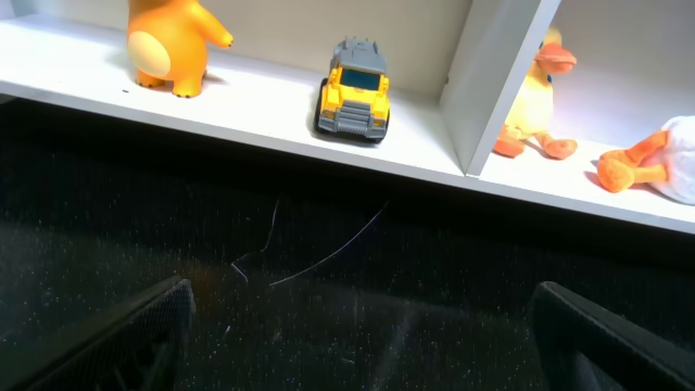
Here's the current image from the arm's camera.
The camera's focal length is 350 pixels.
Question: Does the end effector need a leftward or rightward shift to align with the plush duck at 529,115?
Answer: right

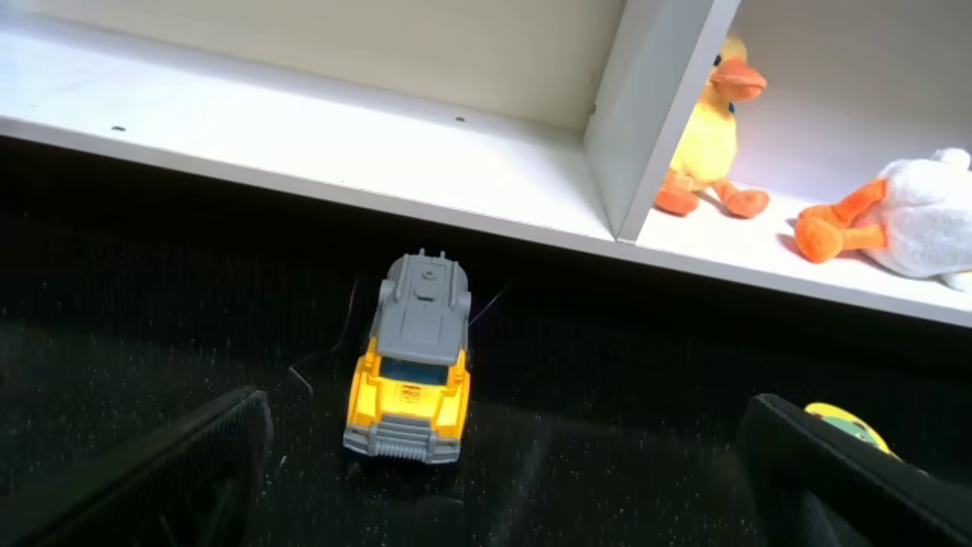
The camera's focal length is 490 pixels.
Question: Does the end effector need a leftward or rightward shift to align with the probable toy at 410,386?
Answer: left

